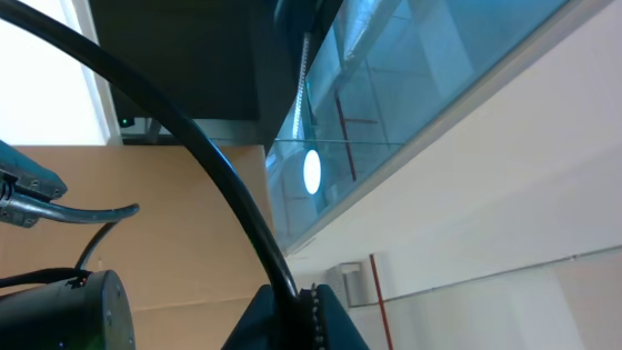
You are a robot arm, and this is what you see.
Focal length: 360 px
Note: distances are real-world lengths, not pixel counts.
The vector from the point at x=291, y=198 to the point at x=384, y=143 has a length of 1.10 m.
The vector from the point at x=240, y=48 to the point at x=240, y=345 has a length of 0.82 m.
The vector from the point at x=437, y=245 to the point at x=512, y=35 has a length of 1.81 m.
In this photo, of the point at x=404, y=173 and the point at x=437, y=245, the one closer to the camera is the point at x=404, y=173.
Looking at the point at x=240, y=48 and the point at x=384, y=143, what sits nearer the lens is the point at x=240, y=48.
The point at x=291, y=198 sits 2.47 m from the camera.
The range from the camera to the point at x=240, y=345 is 0.06 m.
The range from the camera to the point at x=512, y=35 is 0.88 m.
